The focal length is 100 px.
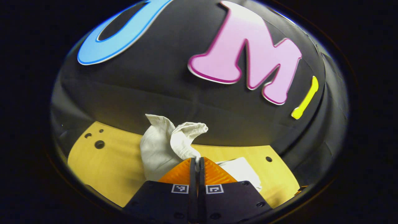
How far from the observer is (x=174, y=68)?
18.0cm

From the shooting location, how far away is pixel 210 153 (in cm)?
36.8

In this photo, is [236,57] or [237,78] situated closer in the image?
[236,57]

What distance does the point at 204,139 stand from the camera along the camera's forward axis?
36.8 centimetres

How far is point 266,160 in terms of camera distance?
0.40 metres

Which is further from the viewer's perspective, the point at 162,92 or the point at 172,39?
the point at 162,92

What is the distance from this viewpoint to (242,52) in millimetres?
162

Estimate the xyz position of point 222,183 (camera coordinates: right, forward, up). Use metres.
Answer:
(0.022, 0.067, -0.073)

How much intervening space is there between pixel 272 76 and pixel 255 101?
4.05 inches

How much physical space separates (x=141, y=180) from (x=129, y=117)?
0.23 meters

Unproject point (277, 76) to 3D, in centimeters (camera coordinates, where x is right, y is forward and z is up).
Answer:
(22.6, 19.5, 12.1)

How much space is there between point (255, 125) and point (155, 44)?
41.4 centimetres

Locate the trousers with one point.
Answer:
(168, 146)

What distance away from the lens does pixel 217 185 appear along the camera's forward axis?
61 mm

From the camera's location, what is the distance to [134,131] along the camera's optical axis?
0.34 meters

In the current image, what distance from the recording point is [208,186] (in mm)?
62

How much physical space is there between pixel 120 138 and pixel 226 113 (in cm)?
42.1

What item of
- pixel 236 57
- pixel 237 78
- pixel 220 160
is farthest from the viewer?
pixel 220 160
